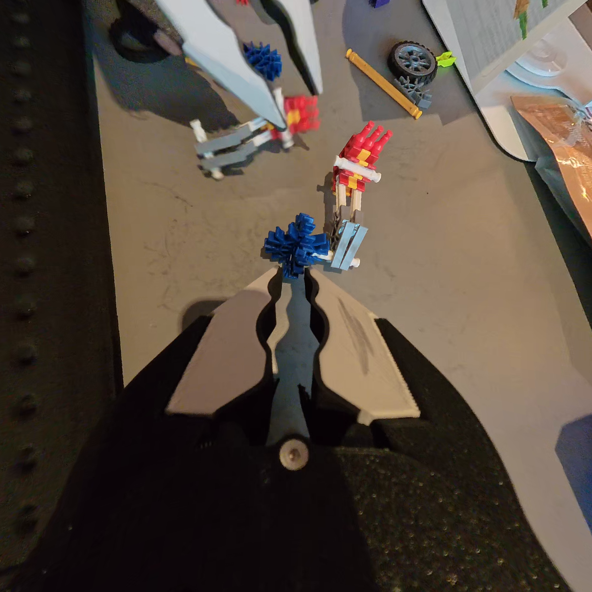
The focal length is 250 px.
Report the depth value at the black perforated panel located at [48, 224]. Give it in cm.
Approximately 13.0 centimetres

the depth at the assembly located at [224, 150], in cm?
Approximately 17.3 centimetres

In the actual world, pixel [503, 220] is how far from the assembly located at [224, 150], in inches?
Approximately 8.6 inches

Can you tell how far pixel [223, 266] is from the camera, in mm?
Approximately 160 millimetres

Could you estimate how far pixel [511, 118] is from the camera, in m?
Approximately 0.221 metres

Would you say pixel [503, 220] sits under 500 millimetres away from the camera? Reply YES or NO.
YES

